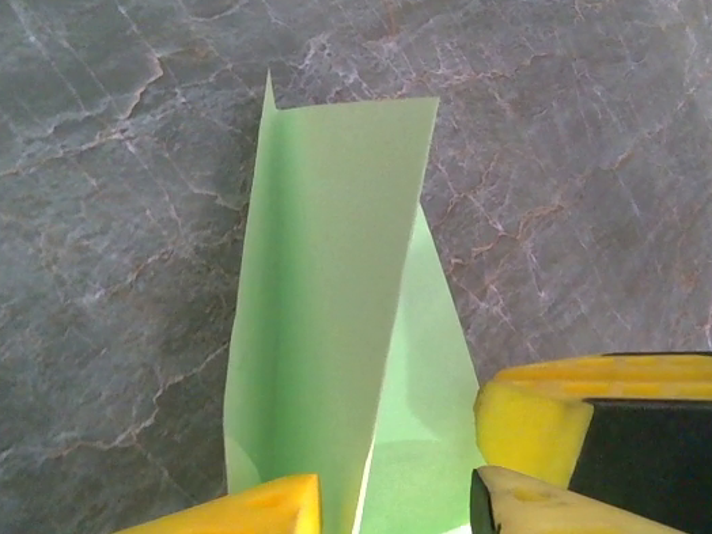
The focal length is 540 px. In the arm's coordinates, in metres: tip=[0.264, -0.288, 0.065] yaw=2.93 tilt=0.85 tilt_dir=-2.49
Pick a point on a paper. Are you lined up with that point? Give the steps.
Paper: at (351, 385)
Where the gripper would land, going straight down: (358, 486)
Offset right in the picture ≈ 0.004 m
Offset up in the picture ≈ 0.019 m
Picture right, in the arm's axes = (cos(yaw), sin(yaw)) = (cos(2.93), sin(2.93)) = (-0.978, 0.210)
Picture up, in the arm's axes = (-sin(yaw), cos(yaw)) = (-0.210, -0.978)
Move = offset right · picture right + offset up · picture up = 0.004 · (-0.978, 0.210) + 0.019 · (-0.210, -0.978) = (-0.008, -0.018) m
Goal = tip + move = (0.264, -0.288) + (-0.008, -0.018) = (0.256, -0.306) m
Length of the move = √((-0.008)² + (-0.018)²) = 0.01970 m
Lined up (within 0.02 m)? 0.01970 < 0.02, so yes
